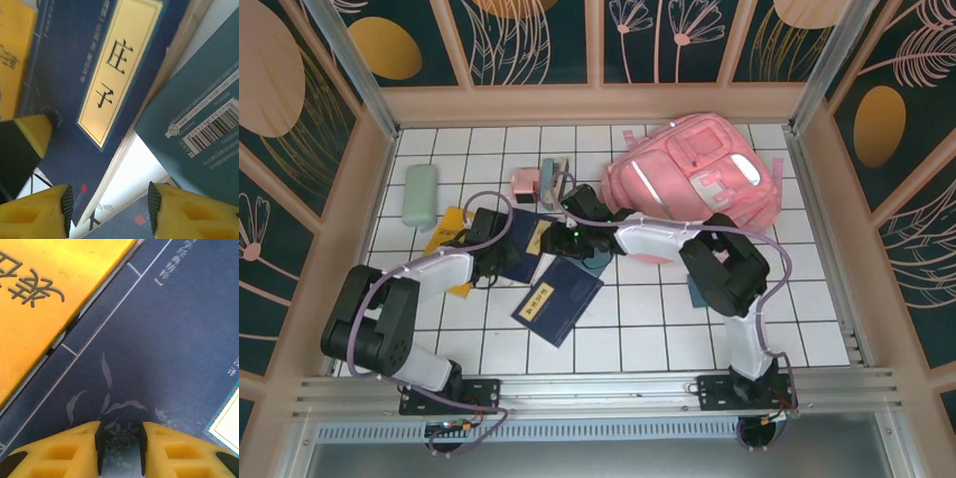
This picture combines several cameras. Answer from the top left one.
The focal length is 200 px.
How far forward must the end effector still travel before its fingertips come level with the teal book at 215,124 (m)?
0.012 m

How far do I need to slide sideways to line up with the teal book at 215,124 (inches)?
1.9 in to the right

